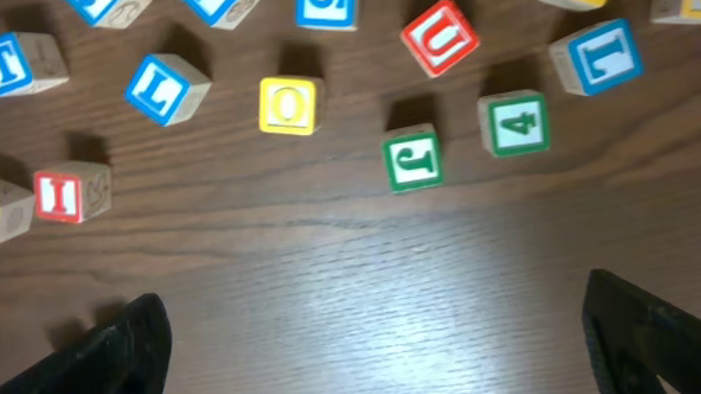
Prompt: What's the as-the-crow-flies distance from the yellow-faced cube at column 289, row 93 to the red-lettered block at column 441, row 39? Answer in a sentence.
Response: I'd say 9 cm.

Prompt: Would you mind estimating how wide the yellow-faced cube at column 289, row 93 is? Tell me briefly.
Response: Looks like 3 cm.

Prompt: Tell me how wide the red-lettered block at column 441, row 39 is. Tell me briefly.
Response: 3 cm

